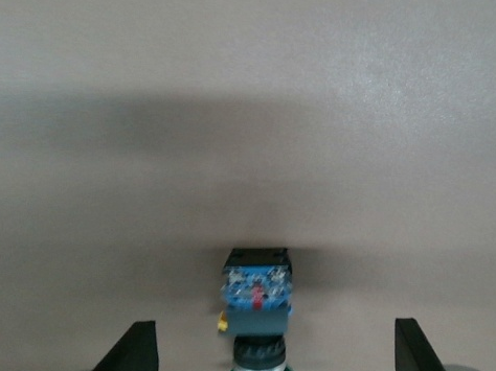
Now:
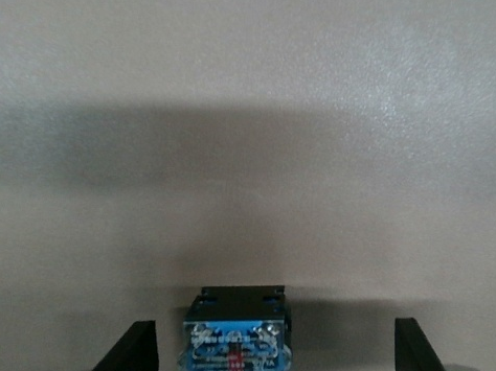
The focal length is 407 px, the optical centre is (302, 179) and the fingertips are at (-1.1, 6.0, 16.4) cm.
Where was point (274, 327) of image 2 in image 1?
[282, 271]
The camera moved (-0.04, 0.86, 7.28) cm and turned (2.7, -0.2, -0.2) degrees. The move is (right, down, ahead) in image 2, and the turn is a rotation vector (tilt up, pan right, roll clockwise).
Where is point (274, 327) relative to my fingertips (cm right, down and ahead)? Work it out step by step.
In image 1: (282, 271)
Lens distortion: small
Corrected for the turn = (282, 271) rotated by (-2.7, 0.2, 0.2) degrees = (283, 291)
Parallax in y = 291 - 327 = -36 px
Pixels from centre = 291 - 179 = 112 px
Depth = (focal length × move down - pixels from centre × move ahead) / parallax = (407 × 0.86 - 112 × 7.28) / (-36) = (350.02 - 815.36) / (-36) = -465.34 / (-36) = 12.9 cm
Right of the camera = (x - centre x) × depth / focal length = (274 - 302) × 12.9 / 407 = -0.9 cm
Down from the camera = (y - centre y) × depth / focal length = (327 - 179) × 12.9 / 407 = 4.7 cm
Offset = (right, down, depth) - fingertips = (-0.9, 4.7, 12.9) - (-1.1, 6.0, 16.4) = (0.2, -1.3, -3.5) cm
Between the fingers? maybe
